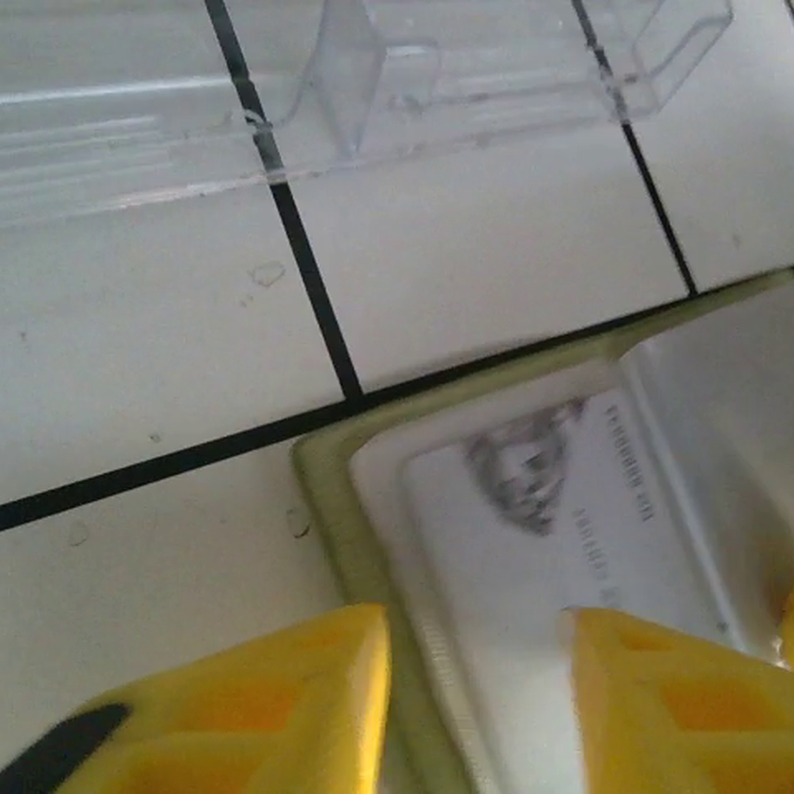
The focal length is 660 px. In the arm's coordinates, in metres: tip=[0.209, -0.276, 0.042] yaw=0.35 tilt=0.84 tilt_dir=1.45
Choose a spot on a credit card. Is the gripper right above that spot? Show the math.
Credit card: at (538, 546)
Going straight down, the gripper lands at: (413, 628)
Gap right in the picture: about 0.024 m
Gap up in the picture: about 0.014 m
Picture right, in the arm's axes = (cos(yaw), sin(yaw)) = (cos(0.35), sin(0.35)) = (0.939, 0.343)
Picture up, in the arm's axes = (-sin(yaw), cos(yaw)) = (-0.343, 0.939)
Move = gap right * picture right + gap up * picture up = 0.024 * (0.939, 0.343) + 0.014 * (-0.343, 0.939) = (0.018, 0.021) m
Goal = tip + move = (0.209, -0.276) + (0.018, 0.021) = (0.227, -0.255) m
Distance to move = sqrt(0.018^2 + 0.021^2) = 0.028 m
Lined up (within 0.02 m)? 0.028 >= 0.02, so no
